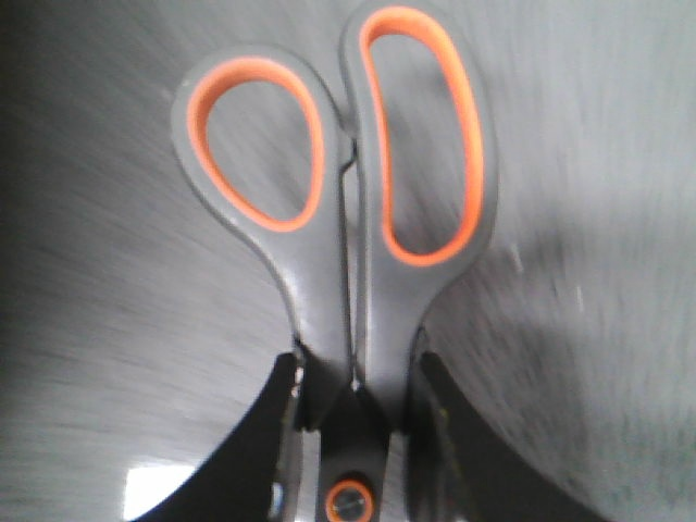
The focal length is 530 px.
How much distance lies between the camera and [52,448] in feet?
0.632

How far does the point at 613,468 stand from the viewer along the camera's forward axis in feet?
0.601

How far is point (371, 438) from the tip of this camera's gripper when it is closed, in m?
0.012

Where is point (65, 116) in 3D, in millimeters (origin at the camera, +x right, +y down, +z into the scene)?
(-119, -55, 224)

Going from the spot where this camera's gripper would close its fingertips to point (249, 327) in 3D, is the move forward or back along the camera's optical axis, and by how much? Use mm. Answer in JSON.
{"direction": "forward", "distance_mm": 84}

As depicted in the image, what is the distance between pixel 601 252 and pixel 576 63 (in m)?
0.081

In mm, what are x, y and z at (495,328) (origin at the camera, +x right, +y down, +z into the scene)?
(53, 29, 197)

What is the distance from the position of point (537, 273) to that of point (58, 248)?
186mm

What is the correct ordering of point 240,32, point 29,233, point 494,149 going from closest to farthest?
1. point 494,149
2. point 29,233
3. point 240,32

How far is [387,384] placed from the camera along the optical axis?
0.320 feet

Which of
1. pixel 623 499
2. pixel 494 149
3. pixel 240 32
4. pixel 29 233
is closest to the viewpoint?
pixel 494 149

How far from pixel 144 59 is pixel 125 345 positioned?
0.121 metres

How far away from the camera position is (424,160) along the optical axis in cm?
21.3

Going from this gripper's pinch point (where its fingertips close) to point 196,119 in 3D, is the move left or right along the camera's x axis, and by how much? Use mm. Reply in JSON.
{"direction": "left", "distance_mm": 37}

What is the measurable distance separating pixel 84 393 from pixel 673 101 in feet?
0.841

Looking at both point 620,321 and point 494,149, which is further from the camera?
point 620,321

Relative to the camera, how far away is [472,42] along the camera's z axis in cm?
22.7

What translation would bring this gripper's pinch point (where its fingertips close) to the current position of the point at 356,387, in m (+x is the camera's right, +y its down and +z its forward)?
(0.000, -0.002, -0.002)

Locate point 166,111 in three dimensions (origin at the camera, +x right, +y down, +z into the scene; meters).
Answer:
(-0.078, -0.058, 0.225)

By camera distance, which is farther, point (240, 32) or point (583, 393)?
point (240, 32)

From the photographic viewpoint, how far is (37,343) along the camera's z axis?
0.202 m

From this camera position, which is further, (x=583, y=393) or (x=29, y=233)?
(x=29, y=233)

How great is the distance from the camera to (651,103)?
0.718 ft

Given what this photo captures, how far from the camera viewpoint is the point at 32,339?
0.203 m

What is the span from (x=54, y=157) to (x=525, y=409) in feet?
0.683

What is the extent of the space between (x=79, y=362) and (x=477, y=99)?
0.555ft

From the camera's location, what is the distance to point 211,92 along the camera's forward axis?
0.423 ft
